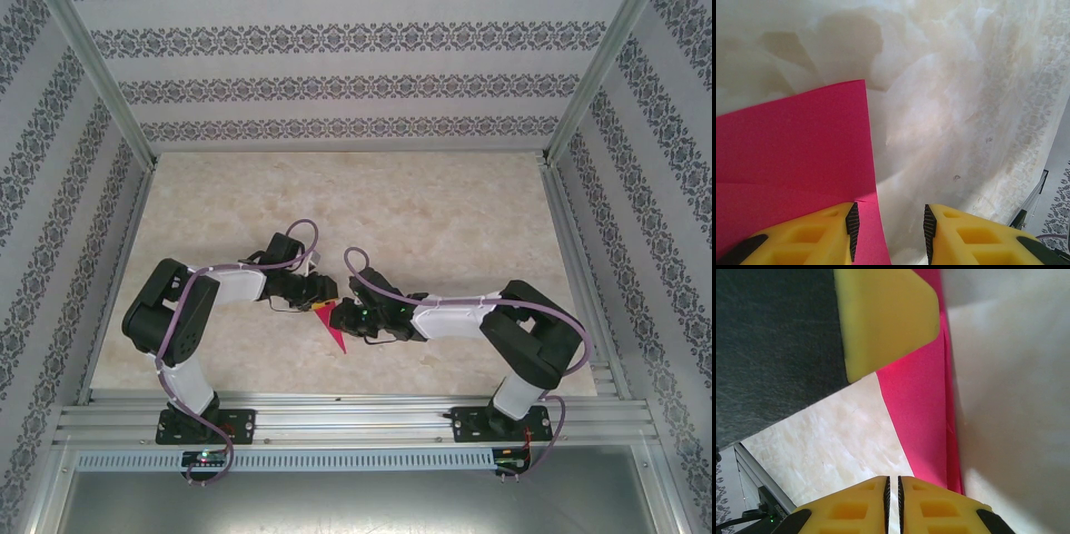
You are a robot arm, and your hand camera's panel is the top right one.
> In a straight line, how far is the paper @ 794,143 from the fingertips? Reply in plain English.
2.0 inches away.
